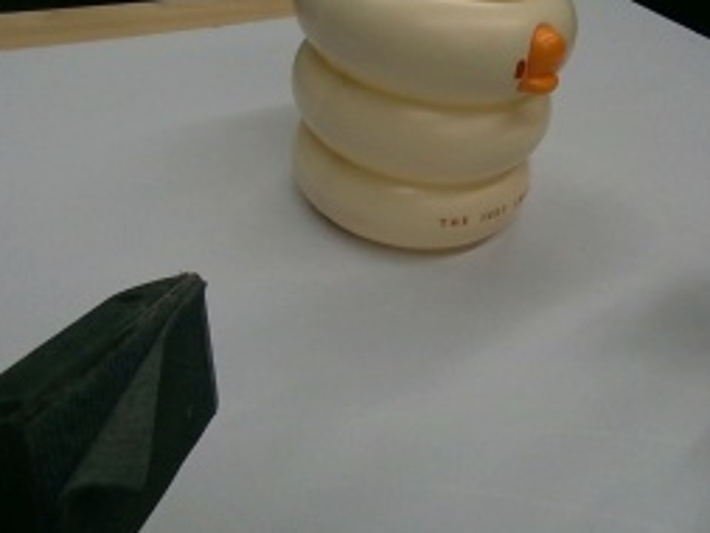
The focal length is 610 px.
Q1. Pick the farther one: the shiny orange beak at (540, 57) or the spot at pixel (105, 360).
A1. The shiny orange beak at (540, 57) is further away.

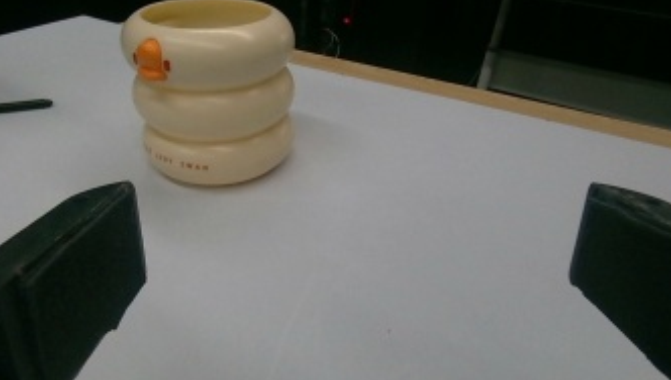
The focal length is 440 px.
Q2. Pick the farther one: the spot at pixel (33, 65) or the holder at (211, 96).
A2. The spot at pixel (33, 65) is further away.

